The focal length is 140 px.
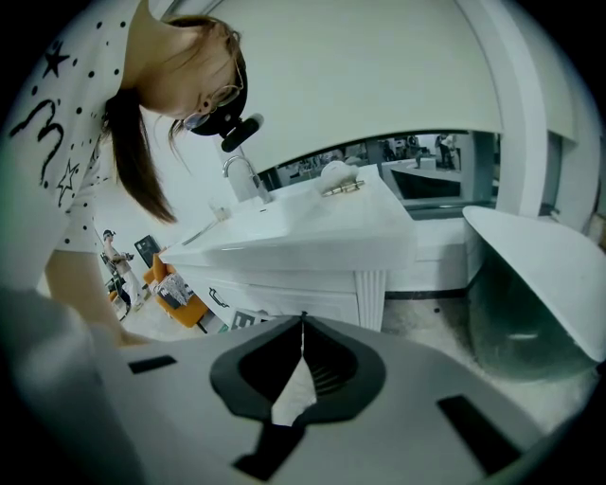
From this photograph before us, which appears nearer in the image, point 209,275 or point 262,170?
point 209,275

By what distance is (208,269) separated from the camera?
44.1cm

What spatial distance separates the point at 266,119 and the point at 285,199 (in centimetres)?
54.0

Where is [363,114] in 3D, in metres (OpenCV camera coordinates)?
(0.284, -0.621, 0.526)

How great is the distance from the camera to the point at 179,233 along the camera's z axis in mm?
1307

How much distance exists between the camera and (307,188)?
1.963 feet

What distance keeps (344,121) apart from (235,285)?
0.872 metres

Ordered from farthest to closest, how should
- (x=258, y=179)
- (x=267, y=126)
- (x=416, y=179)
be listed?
(x=416, y=179)
(x=267, y=126)
(x=258, y=179)

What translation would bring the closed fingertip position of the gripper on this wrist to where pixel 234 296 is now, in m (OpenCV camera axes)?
(-0.257, 0.155, 0.381)

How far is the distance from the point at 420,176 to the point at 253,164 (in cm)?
144.6

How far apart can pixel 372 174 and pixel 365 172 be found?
3.6 cm

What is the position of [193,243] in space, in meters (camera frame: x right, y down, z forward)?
(-0.537, 0.010, 0.590)

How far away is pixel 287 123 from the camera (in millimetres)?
654

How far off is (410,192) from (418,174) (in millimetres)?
194

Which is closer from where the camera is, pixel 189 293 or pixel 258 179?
pixel 258 179

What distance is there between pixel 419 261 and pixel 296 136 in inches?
37.56

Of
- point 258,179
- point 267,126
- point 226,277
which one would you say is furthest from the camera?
point 267,126

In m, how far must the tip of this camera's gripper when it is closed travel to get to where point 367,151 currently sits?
0.814

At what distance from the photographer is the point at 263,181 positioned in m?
1.010

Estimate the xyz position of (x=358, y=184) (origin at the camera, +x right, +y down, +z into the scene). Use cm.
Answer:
(17.3, -18.5, 42.4)

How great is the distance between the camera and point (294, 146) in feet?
2.393

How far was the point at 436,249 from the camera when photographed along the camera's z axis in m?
0.565

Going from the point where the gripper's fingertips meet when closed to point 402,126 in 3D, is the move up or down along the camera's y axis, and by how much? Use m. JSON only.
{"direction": "up", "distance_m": 0.622}

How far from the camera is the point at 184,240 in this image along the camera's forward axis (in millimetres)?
683

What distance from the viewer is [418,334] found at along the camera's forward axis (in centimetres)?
70.6

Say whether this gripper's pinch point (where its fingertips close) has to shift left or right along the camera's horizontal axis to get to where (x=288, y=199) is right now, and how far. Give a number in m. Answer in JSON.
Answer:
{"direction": "left", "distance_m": 0.062}

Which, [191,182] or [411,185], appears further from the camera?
[411,185]
